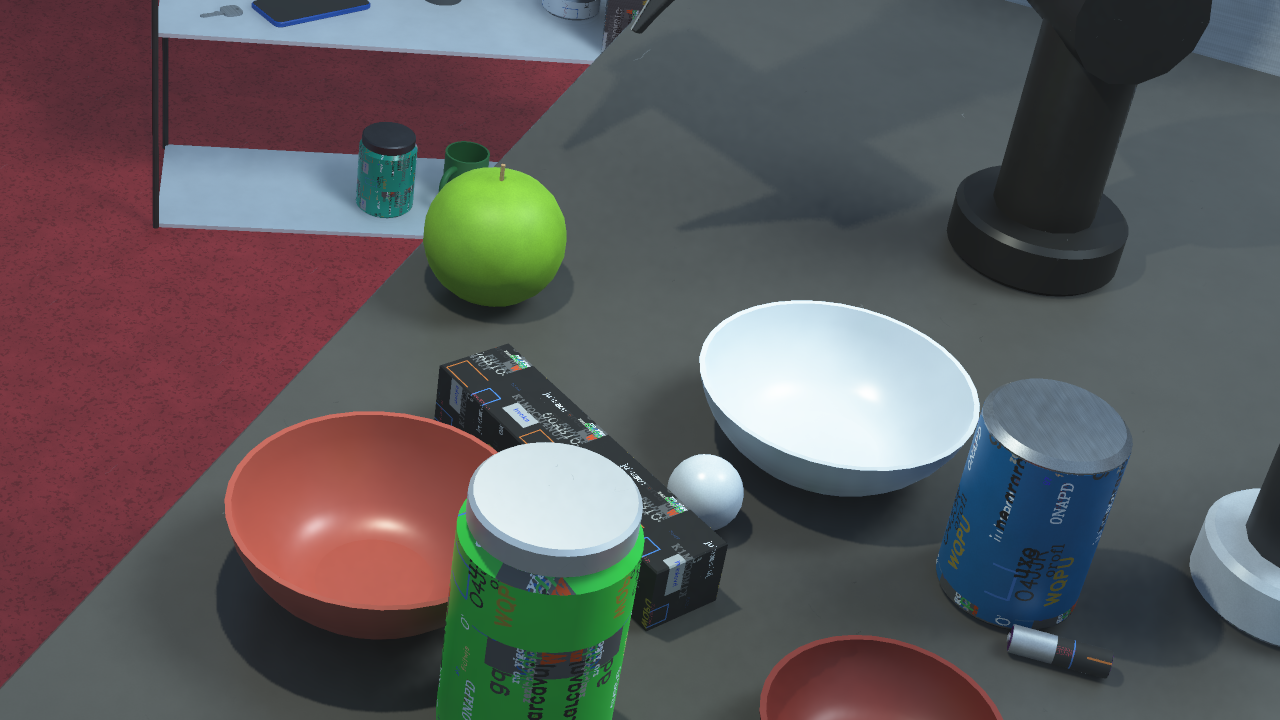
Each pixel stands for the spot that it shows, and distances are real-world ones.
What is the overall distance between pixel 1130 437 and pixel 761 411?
0.743 feet

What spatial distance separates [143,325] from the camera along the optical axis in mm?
2617

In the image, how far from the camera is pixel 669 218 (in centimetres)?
126.3

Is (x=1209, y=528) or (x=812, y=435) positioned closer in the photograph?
(x=1209, y=528)

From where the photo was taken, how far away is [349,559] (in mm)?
951

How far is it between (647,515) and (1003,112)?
0.624 m

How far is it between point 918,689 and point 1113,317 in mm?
411

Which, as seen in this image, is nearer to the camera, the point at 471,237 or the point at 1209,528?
the point at 1209,528

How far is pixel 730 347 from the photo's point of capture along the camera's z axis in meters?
1.092

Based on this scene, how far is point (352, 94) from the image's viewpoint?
3215 mm

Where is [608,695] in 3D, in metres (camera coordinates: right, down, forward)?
(-0.014, 0.145, 0.844)

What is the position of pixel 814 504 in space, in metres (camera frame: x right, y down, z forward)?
(0.093, 0.077, 1.043)

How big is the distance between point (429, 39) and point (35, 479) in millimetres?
833

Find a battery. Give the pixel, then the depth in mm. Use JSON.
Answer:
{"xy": [1060, 651], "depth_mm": 958}

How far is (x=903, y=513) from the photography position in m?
1.048

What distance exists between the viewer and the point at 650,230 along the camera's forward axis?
1248 mm

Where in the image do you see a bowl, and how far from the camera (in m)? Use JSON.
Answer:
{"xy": [355, 519], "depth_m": 0.971}

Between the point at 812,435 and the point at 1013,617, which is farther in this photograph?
the point at 812,435

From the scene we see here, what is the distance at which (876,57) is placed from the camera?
150.2 cm
